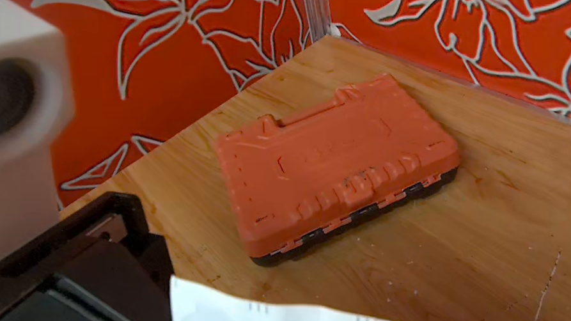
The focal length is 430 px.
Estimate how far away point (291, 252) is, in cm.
48.0
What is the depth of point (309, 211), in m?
0.463
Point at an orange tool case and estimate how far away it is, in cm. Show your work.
Location: (320, 169)
Edge pixels: (233, 206), (430, 116)
Span in the image = sqrt((430 - 233)**2 + (206 - 116)**2) = 217 px
True span ~ 26.3 cm
Distance from the camera = focal length * true span / span in the image = 430 * 26.3 / 217 = 52.1 cm
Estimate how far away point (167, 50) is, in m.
0.700
